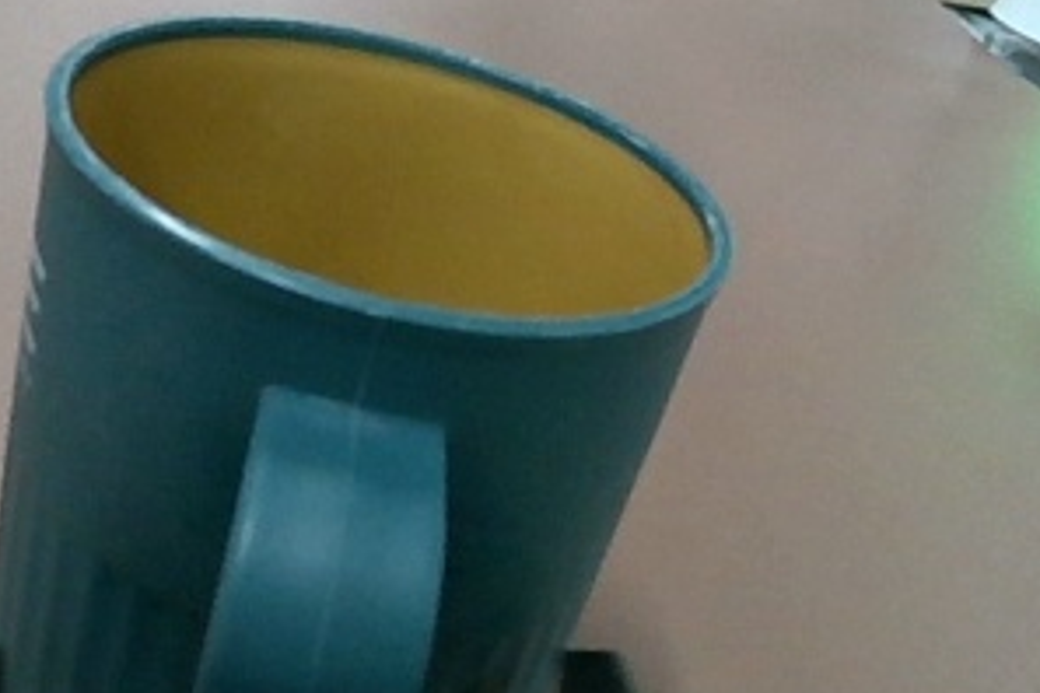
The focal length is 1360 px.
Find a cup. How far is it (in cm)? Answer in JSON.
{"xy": [358, 348], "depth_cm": 12.2}
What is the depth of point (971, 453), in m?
0.324
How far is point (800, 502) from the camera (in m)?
0.286
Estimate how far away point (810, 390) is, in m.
0.333
